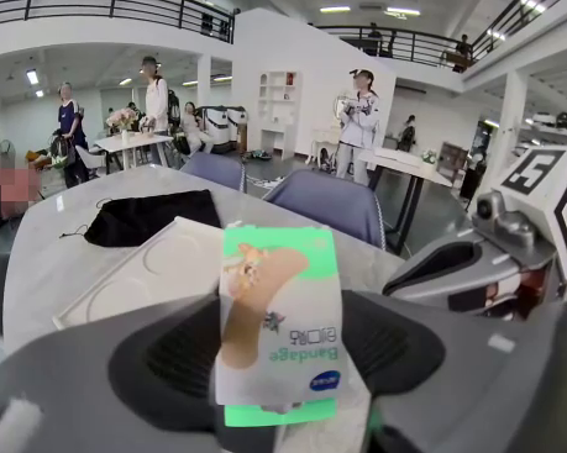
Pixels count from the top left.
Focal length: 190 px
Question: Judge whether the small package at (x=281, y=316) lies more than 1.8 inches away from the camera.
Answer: Yes

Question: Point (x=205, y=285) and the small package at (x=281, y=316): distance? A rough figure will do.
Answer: 6 inches

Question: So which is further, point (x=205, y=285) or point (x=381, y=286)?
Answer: Point (x=381, y=286)

